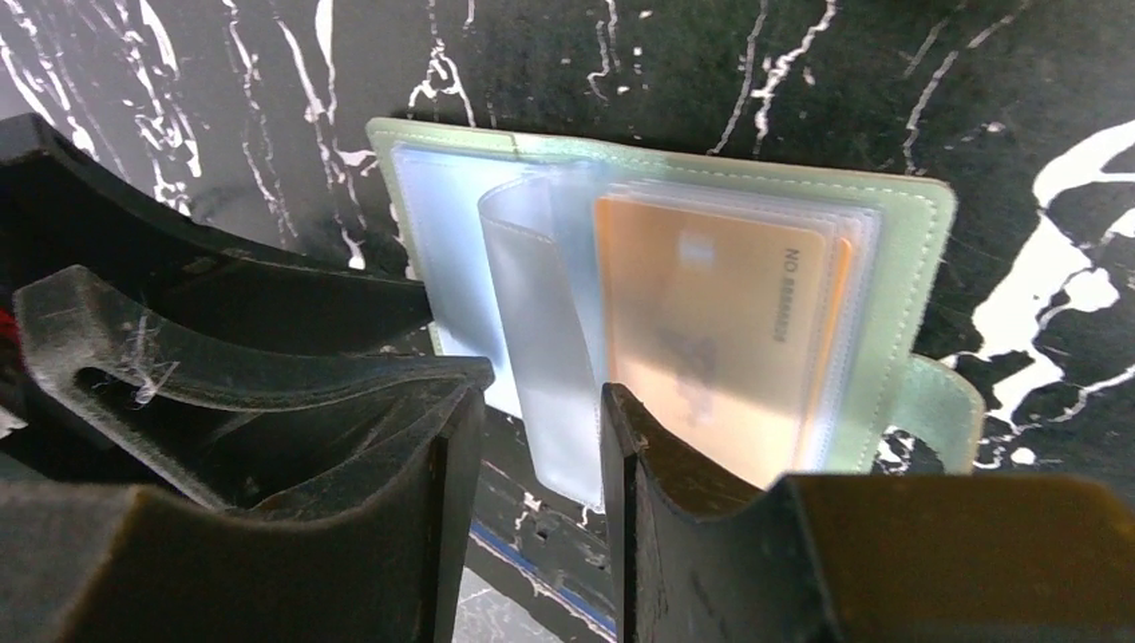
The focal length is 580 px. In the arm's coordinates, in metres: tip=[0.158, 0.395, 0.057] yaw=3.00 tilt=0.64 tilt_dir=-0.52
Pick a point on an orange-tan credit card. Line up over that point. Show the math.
Orange-tan credit card: at (715, 304)
Spot straight below the gripper: (571, 363)
Offset right in the picture ~ 0.033 m
Offset up in the picture ~ 0.024 m
Picture right, in the arm's axes = (cos(yaw), sin(yaw)) = (cos(3.00), sin(3.00)) = (-0.990, 0.141)
Picture up, in the arm's axes = (-sin(yaw), cos(yaw)) = (-0.141, -0.990)
Move = offset right * picture right + offset up * picture up = 0.033 * (-0.990, 0.141) + 0.024 * (-0.141, -0.990) = (-0.036, -0.019) m
New position = tip + move = (0.158, 0.395) + (-0.036, -0.019) = (0.122, 0.376) m
Length of the move = sqrt((-0.036)**2 + (-0.019)**2) = 0.041 m
Lined up already (within 0.02 m)? 0.041 >= 0.02, so no
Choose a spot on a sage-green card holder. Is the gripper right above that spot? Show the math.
Sage-green card holder: at (597, 253)
Spot straight below the gripper: (571, 363)
Offset right in the picture ~ 0.000 m
Offset up in the picture ~ 0.028 m
Picture right, in the arm's axes = (cos(yaw), sin(yaw)) = (cos(3.00), sin(3.00)) = (-0.990, 0.141)
Picture up, in the arm's axes = (-sin(yaw), cos(yaw)) = (-0.141, -0.990)
Move = offset right * picture right + offset up * picture up = 0.000 * (-0.990, 0.141) + 0.028 * (-0.141, -0.990) = (-0.004, -0.028) m
New position = tip + move = (0.158, 0.395) + (-0.004, -0.028) = (0.154, 0.367) m
Length of the move = sqrt((-0.004)**2 + (-0.028)**2) = 0.028 m
Lined up (within 0.02 m)? 0.028 >= 0.02, so no
